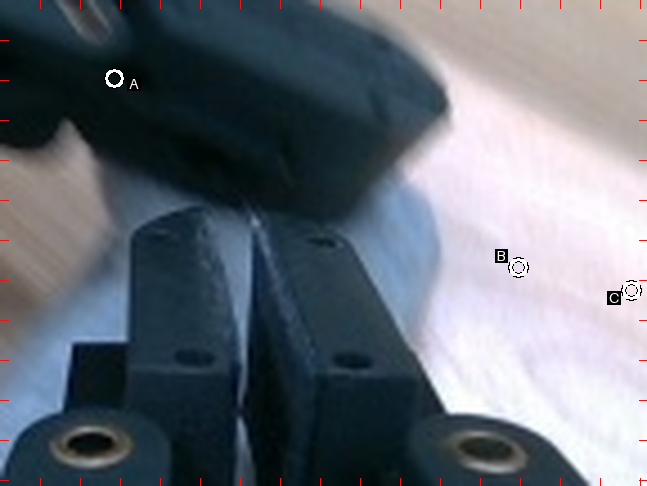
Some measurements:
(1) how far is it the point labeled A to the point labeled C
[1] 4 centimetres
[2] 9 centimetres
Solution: 2
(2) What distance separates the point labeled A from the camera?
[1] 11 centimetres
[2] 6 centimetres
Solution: 1
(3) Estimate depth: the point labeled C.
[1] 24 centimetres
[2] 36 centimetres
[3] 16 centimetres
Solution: 3
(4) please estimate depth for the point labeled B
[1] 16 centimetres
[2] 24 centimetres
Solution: 1
